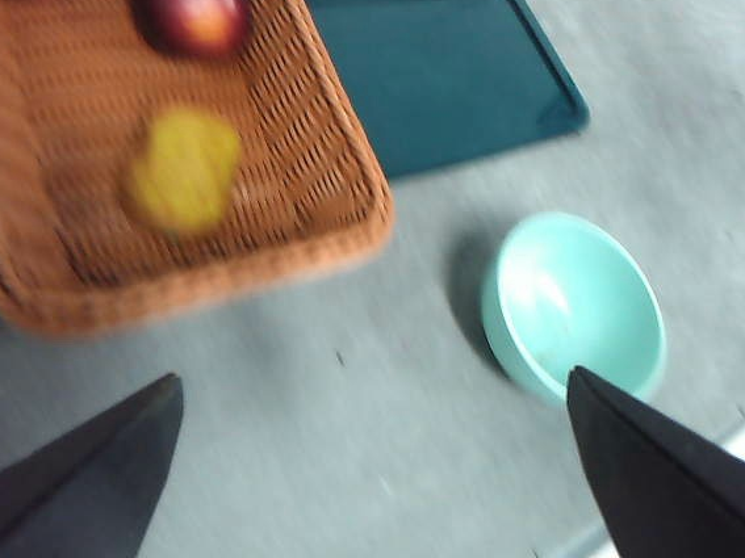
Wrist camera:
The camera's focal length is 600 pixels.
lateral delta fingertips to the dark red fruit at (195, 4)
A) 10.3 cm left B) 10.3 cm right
A)
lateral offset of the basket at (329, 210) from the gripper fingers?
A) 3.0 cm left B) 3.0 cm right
A)
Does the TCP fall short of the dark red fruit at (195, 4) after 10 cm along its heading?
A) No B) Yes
B)
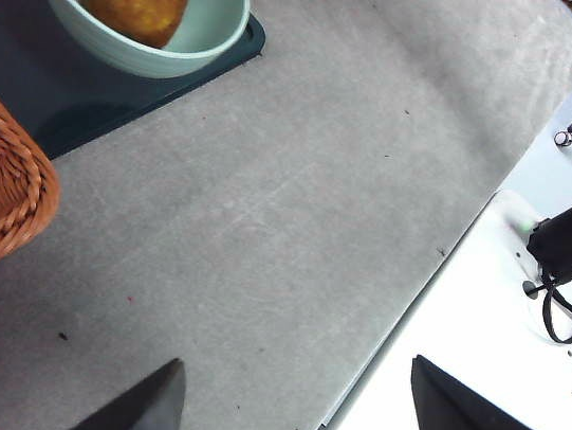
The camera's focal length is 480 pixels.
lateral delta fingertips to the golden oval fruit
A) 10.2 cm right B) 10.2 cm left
B)
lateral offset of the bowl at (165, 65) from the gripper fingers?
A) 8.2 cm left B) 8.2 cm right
A)
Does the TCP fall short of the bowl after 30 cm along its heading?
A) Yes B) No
B)
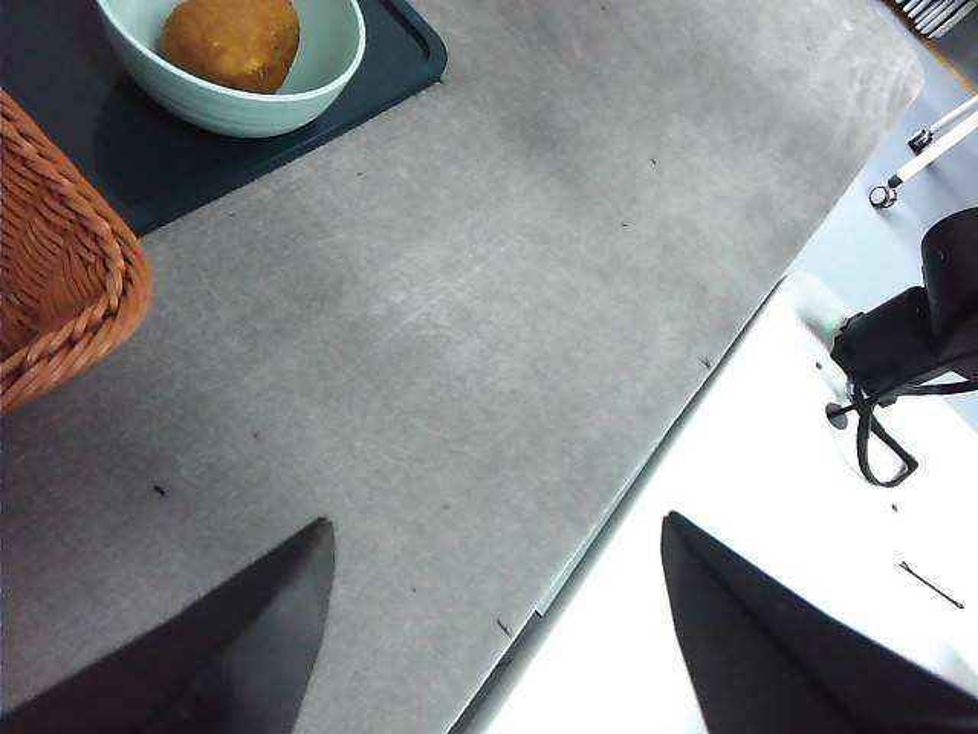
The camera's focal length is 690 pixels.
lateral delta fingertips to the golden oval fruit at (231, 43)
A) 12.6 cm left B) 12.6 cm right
A)
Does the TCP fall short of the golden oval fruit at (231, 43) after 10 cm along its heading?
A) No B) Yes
B)
